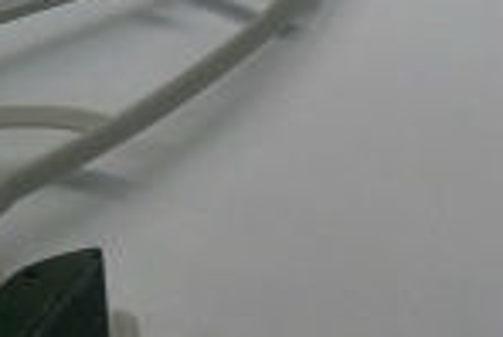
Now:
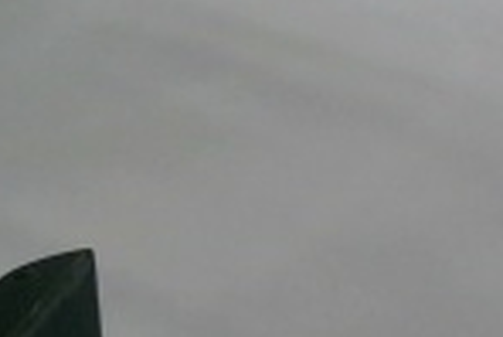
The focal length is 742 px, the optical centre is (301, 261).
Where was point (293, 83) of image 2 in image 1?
[153, 50]
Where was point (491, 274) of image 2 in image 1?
[356, 218]
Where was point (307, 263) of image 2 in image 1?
[176, 227]
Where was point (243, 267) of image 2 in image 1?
[112, 237]
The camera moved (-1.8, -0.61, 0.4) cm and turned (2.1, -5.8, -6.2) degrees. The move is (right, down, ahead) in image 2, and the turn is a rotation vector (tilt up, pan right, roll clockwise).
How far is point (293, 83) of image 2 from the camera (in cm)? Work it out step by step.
Same point in image 1: (153, 50)
Lens distortion: small
With the camera's turn undone = (153, 50) rotated by (-2.1, 5.8, 6.2) degrees = (252, 71)
Disparity in x = 252 - 293 = -41 px
Pixels from centre = 252 - 301 = -49 px
Depth = (focal length * move right - pixels from centre * move ahead) / disparity = (742 * (-1.8) - (-49) * 0.4) / (-41) = (-1335.6 - (-19.6)) / (-41) = -1316 / (-41) = 32.1 cm
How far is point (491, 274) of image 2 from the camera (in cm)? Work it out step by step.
Same point in image 1: (356, 218)
Lens distortion: small
With the camera's turn undone = (356, 218) rotated by (-2.1, 5.8, 6.2) degrees = (435, 255)
Disparity in x = 435 - 491 = -56 px
Pixels from centre = 435 - 301 = 134 px
Depth = (focal length * move right - pixels from centre * move ahead) / disparity = (742 * (-1.8) - 134 * 0.4) / (-56) = (-1335.6 - 53.6) / (-56) = -1389.2 / (-56) = 24.8 cm
